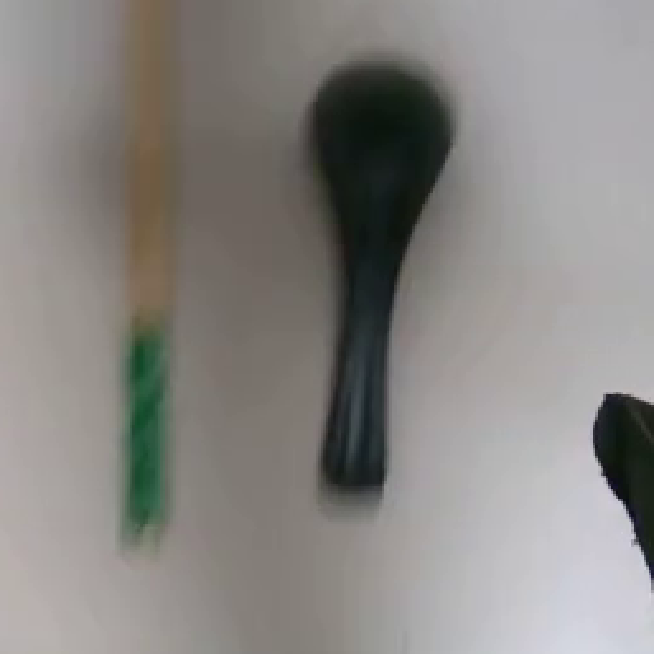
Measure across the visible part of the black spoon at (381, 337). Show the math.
True size ~ 13.1 cm
Endpoints: (381, 64), (381, 487)
Size in pixels = 487 - 64 = 423 px
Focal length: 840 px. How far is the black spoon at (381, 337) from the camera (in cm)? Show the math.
Depth = focal length * true size / size in pixels = 840 * 13.1 / 423 = 26.0 cm
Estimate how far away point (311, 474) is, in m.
0.276
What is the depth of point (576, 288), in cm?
26.0
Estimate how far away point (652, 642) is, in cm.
26.4
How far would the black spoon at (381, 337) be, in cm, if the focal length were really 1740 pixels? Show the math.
Depth = focal length * true size / size in pixels = 1740 * 13.1 / 423 = 53.9 cm
